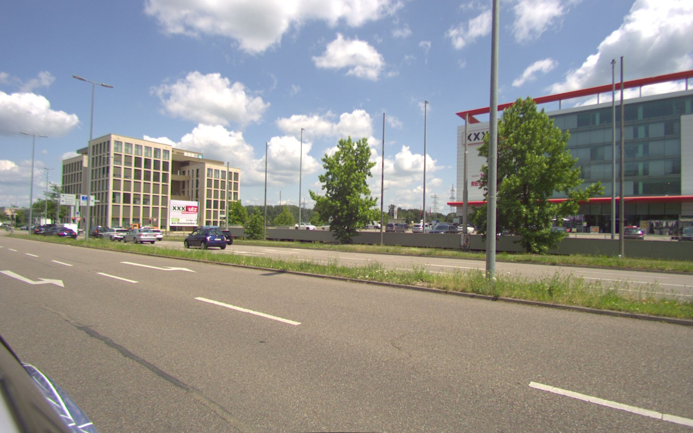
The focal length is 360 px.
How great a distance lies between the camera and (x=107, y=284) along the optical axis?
9086mm

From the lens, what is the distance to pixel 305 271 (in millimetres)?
10504

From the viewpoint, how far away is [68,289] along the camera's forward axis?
27.3 ft

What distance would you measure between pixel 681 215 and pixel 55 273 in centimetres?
8441

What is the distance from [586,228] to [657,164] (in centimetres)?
1545

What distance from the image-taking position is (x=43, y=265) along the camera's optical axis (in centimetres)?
1363

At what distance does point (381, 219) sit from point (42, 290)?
1134 inches

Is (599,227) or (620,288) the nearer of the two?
(620,288)

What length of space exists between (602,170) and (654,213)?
11.1m

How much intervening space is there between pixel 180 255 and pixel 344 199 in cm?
1994

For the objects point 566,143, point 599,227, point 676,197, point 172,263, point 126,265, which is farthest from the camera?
point 599,227

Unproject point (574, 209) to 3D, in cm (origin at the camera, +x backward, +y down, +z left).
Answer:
(-2301, -39, -1487)

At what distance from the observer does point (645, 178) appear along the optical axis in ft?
214

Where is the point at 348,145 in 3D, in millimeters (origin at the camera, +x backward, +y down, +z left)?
(-35534, -6661, -741)

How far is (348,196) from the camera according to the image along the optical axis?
34.3 metres

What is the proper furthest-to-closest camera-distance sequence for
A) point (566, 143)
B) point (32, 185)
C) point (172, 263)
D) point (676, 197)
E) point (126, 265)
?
point (676, 197)
point (32, 185)
point (566, 143)
point (172, 263)
point (126, 265)

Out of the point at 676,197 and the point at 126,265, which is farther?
the point at 676,197

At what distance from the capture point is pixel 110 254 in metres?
19.0

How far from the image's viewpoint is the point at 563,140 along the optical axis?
74.6 feet

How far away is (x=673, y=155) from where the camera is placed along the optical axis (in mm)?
62962

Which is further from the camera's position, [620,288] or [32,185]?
[32,185]

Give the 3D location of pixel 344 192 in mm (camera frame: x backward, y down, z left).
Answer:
(-35313, -2135, -326)

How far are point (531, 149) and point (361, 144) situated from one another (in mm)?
15672
